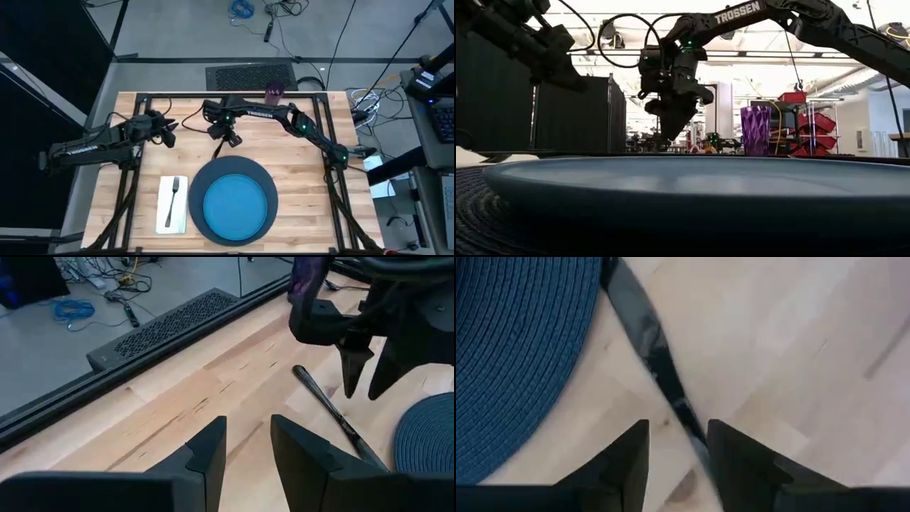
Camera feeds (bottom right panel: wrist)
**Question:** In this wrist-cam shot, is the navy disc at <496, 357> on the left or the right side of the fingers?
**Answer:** left

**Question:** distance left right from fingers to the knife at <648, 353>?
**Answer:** left: 1.2 centimeters

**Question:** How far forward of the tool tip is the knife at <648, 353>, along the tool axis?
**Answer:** about 5.9 centimeters

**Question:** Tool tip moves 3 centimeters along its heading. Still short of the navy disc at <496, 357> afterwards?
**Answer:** yes

